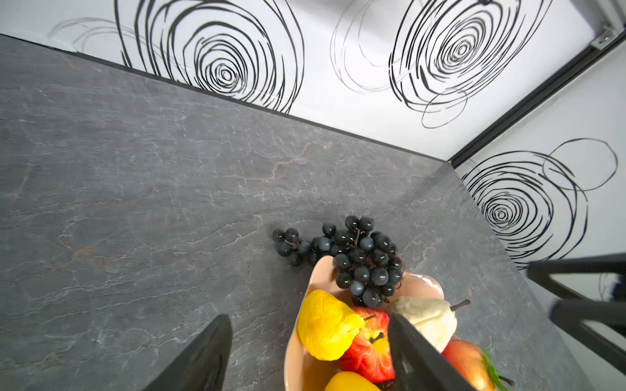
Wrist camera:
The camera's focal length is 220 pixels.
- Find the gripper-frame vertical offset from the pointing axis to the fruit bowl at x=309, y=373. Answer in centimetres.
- Shift 14.5 cm down.
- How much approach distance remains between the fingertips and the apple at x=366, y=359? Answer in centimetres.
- Approximately 6.1 cm.
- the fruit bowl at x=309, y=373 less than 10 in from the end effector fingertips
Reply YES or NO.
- YES
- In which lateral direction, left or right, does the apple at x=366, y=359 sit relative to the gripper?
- Right, as far as I can tell.
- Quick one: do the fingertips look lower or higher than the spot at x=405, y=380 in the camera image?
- The fingertips are higher in the camera image.
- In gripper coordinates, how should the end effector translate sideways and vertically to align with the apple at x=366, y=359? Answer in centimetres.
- It's 5.4 cm right and 13.5 cm down.
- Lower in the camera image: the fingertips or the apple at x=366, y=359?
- In the camera image, the apple at x=366, y=359 appears lower than the fingertips.
